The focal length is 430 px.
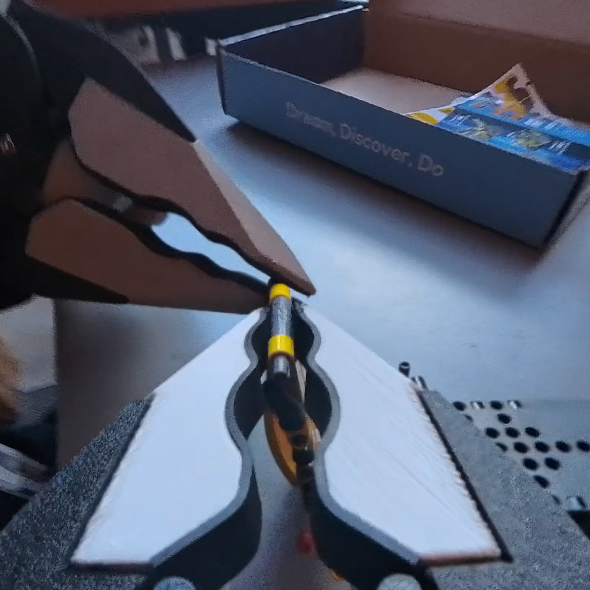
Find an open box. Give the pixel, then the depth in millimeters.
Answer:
(403,153), 340 millimeters

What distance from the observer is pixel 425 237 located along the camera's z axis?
321 millimetres

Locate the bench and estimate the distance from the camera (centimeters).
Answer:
(498, 314), 26.2 centimeters

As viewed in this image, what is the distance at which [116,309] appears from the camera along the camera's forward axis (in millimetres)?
267

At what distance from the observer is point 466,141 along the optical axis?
0.996ft

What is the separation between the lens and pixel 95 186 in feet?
0.55

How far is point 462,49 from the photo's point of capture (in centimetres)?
50.1

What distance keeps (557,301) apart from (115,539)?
11.14 inches

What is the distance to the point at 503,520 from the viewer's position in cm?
6.6

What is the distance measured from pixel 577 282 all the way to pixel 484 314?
73 millimetres

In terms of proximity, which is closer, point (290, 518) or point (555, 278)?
point (290, 518)

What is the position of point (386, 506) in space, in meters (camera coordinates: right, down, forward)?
(0.015, 0.035, 0.067)

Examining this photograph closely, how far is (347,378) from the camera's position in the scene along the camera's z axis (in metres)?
0.10

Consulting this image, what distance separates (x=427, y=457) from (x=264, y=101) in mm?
389

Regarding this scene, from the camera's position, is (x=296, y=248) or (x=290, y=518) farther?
(x=296, y=248)

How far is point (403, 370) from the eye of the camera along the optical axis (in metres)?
0.23

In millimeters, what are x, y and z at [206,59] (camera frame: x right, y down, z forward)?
(-115, -297, 610)

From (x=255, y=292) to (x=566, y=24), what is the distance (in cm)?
45.8
